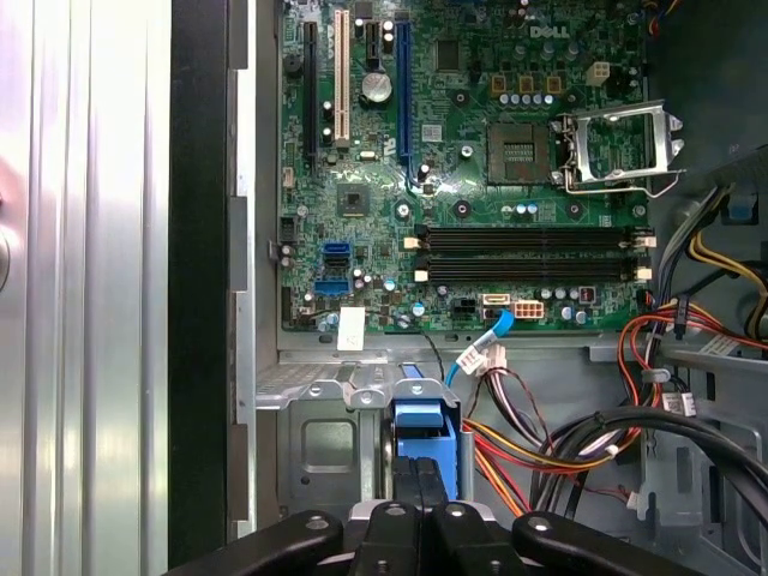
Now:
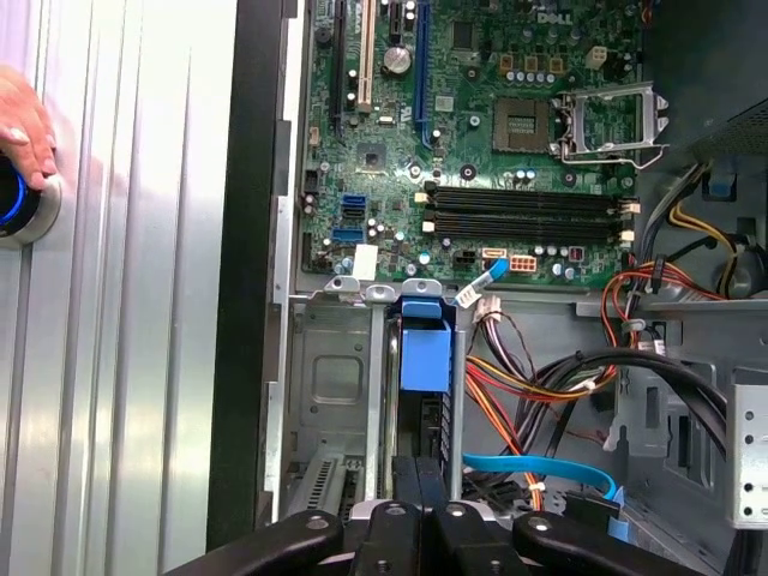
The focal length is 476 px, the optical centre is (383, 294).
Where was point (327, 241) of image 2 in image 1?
[308, 296]
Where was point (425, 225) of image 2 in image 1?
[417, 274]
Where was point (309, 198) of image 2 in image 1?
[285, 249]
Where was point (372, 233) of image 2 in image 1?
[358, 284]
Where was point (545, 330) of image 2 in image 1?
[556, 378]
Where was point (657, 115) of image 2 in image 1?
[670, 137]
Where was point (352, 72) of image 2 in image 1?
[326, 104]
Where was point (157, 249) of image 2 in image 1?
[121, 309]
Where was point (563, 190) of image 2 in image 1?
[568, 223]
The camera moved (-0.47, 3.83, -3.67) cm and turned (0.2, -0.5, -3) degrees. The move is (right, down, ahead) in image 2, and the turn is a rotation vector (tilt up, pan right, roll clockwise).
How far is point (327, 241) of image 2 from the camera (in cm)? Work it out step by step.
Match in image 1: (308, 296)
Lens distortion: small
With the camera's turn undone = (308, 296) rotated by (-0.2, 0.5, 3) degrees = (312, 294)
Parallax in y = 294 - 241 = 53 px
Pixels from centre = 294 - 294 = 0 px
Depth = (focal length × move down - pixels from centre × move ahead) / parallax = (476 × 3.83 - 0 × (-3.67)) / 53 = (1823.08 - 0) / 53 = 1823.08 / 53 = 34.4 cm
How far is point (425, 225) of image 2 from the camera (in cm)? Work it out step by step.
Match in image 1: (417, 274)
Lens distortion: small
With the camera's turn undone = (417, 274) rotated by (-0.2, 0.5, 3) degrees = (422, 278)
Parallax in y = 278 - 225 = 53 px
Pixels from centre = 278 - 294 = -16 px
Depth = (focal length × move down - pixels from centre × move ahead) / parallax = (476 × 3.83 - (-16) × (-3.67)) / 53 = (1823.08 - 58.72) / 53 = 1764.36 / 53 = 33.3 cm
